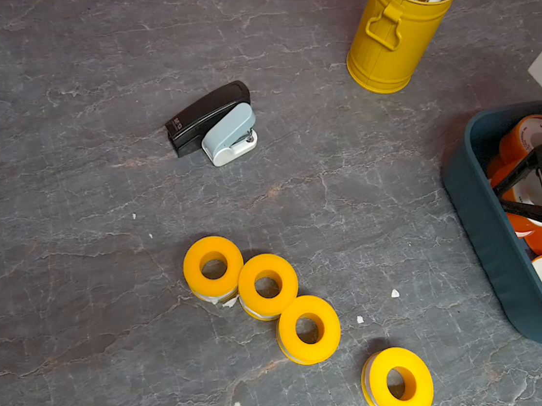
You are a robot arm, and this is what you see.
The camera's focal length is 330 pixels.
i need the depth for the orange sealing tape roll at (x=212, y=247)
(in millimeters) Number only.
=> 323
Could you tell me the width of the yellow roll at (x=309, y=306)? (in millimeters) Number only.
=> 56
width check, the orange sealing tape roll at (x=212, y=247) vs 100mm: is it wider
(Y/N)
=> N.
i need the depth for the yellow roll at (x=309, y=306)
(in millimeters) Number only.
=> 310
